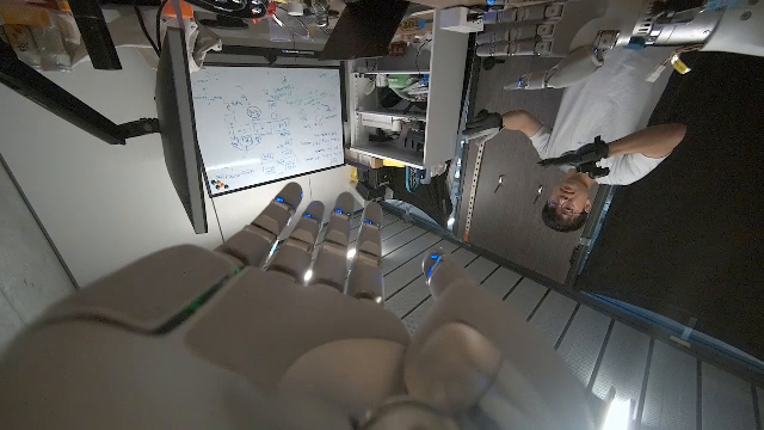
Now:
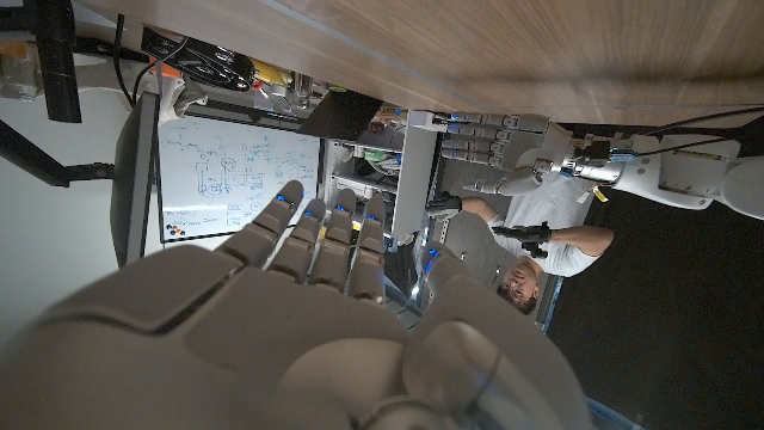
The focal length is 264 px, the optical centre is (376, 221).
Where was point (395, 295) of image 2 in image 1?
[430, 226]
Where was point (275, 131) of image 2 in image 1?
[292, 71]
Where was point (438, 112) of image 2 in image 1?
[473, 6]
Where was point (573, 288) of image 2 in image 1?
[627, 198]
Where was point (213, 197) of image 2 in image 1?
[246, 149]
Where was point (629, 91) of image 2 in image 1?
out of view
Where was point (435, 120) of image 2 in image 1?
[469, 16]
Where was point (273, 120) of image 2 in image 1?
[289, 57]
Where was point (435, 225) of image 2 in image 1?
[470, 149]
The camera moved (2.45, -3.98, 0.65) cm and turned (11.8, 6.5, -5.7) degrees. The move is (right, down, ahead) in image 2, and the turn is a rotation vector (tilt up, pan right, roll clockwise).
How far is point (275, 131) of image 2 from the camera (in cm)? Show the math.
Same point in image 1: (292, 71)
Lens distortion: small, but non-square pixels can throw off triangulation
Depth ≈ 203.5 cm
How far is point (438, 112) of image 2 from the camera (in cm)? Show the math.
Same point in image 1: (473, 6)
Lens distortion: small, but non-square pixels can throw off triangulation
Depth ≈ 85.8 cm
